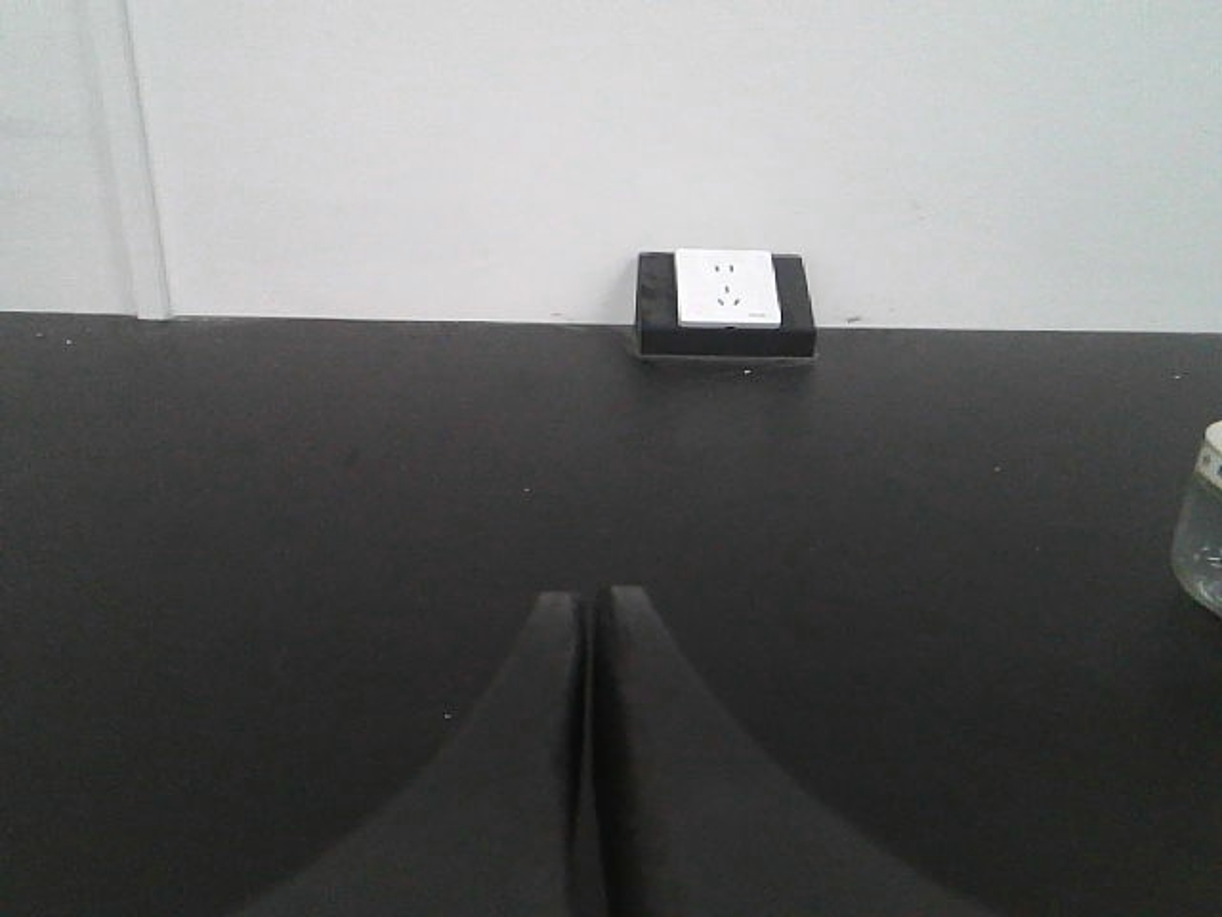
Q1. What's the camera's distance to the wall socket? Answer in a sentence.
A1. I'd estimate 80.6 centimeters.

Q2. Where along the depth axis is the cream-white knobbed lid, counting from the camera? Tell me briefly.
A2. Depth: 42.9 centimeters.

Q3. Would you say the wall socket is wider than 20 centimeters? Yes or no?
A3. No.

